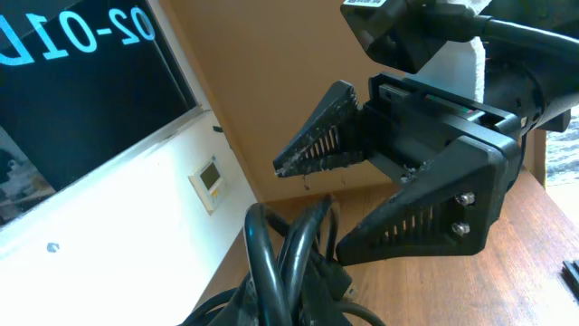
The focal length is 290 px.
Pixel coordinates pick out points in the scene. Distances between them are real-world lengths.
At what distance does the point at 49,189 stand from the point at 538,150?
1088 millimetres

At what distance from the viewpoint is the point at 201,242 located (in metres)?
0.788

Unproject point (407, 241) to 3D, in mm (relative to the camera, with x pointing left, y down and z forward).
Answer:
(-60, 40, 149)

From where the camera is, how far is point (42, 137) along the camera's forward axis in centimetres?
54.0

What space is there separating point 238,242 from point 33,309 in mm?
518

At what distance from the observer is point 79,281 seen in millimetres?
503

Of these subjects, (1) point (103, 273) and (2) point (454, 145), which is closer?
(2) point (454, 145)

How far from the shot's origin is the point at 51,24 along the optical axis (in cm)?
59.2

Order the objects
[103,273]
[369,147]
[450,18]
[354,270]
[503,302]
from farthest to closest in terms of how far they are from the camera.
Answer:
[354,270] → [103,273] → [503,302] → [369,147] → [450,18]

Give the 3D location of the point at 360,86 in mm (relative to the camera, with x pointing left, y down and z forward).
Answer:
(-191, -209, 796)

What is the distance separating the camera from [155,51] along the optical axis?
839 millimetres

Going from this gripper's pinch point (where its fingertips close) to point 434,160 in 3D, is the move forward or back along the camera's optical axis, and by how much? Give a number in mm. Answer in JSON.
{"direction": "forward", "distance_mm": 40}

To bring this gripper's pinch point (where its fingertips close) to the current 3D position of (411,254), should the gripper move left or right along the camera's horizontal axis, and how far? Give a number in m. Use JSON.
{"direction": "right", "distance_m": 0.064}

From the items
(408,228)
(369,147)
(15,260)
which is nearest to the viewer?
(408,228)

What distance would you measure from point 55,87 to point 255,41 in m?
0.481

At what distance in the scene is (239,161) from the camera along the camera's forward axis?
1027 millimetres

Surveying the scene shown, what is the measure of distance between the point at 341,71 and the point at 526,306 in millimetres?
627

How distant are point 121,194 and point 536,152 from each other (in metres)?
0.988

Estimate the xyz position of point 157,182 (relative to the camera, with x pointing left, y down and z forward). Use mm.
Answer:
(315, 45, 697)

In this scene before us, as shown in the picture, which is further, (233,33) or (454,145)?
(233,33)

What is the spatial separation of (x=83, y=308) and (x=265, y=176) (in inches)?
24.81

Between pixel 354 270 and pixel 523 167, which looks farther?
pixel 523 167

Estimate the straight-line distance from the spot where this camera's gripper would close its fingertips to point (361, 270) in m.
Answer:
0.600

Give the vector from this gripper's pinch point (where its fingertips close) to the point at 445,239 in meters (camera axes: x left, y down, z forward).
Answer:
(-0.082, 0.006, 0.056)

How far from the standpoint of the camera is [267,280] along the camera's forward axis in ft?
0.219

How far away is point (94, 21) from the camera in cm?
68.2

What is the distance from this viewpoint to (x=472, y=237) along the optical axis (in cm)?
14.7
